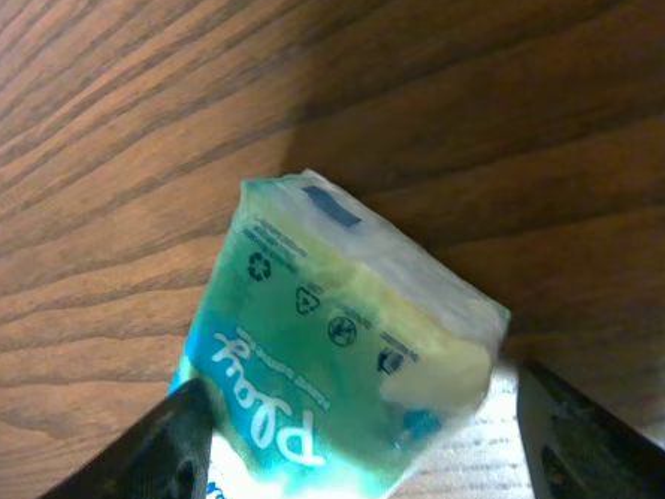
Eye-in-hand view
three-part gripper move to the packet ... 0.1 cm left, 2.5 cm up, 0.9 cm back.
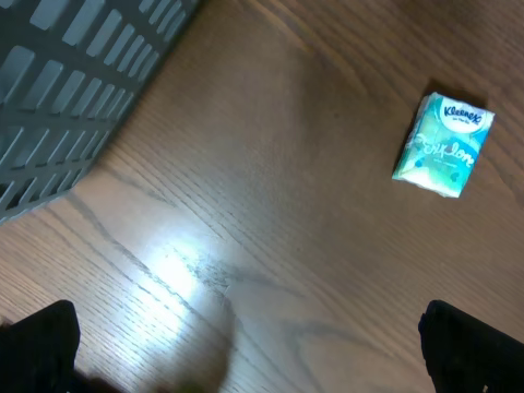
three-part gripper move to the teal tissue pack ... 16.5 cm right, 0.2 cm up, 20.7 cm forward.
